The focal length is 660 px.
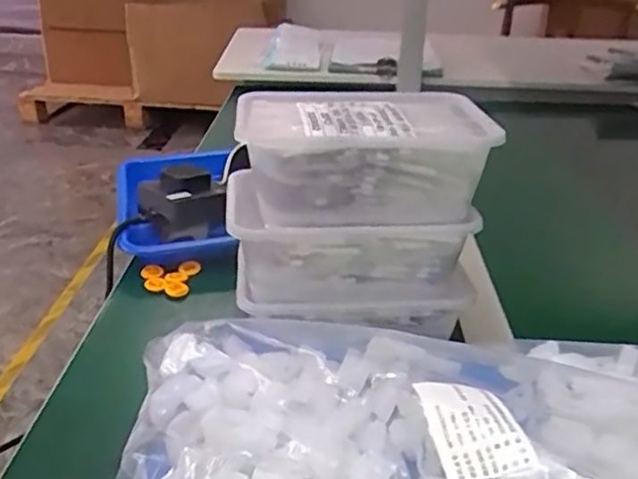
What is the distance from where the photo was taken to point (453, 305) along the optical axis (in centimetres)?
45.9

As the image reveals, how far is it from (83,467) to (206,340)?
0.213m

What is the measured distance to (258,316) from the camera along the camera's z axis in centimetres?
45.3

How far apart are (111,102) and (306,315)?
2.483 m

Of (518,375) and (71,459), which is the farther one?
(71,459)

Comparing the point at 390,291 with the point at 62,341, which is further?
the point at 62,341

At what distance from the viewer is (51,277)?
187.4 centimetres

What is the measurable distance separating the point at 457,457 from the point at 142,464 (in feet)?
0.501

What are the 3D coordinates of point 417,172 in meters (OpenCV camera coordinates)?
(0.062, -0.042, 0.414)

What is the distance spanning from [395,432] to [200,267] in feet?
0.910

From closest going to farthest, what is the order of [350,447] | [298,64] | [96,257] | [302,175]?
[350,447]
[302,175]
[298,64]
[96,257]

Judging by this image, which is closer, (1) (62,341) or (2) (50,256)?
(1) (62,341)

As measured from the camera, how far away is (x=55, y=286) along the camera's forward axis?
6.060 ft

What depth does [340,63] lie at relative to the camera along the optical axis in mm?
1192

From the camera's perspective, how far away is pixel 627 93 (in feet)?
3.672

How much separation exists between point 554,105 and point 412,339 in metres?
0.891

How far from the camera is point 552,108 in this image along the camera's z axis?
3.878ft

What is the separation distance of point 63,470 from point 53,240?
1.512m

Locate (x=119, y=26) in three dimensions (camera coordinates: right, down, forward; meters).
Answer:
(-0.773, -0.825, 2.565)

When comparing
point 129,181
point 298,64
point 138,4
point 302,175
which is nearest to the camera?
point 302,175

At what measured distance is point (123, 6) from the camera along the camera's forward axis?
98.78 inches

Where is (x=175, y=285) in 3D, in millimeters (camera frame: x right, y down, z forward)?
(-125, 40, 578)

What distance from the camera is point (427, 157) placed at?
41.2cm
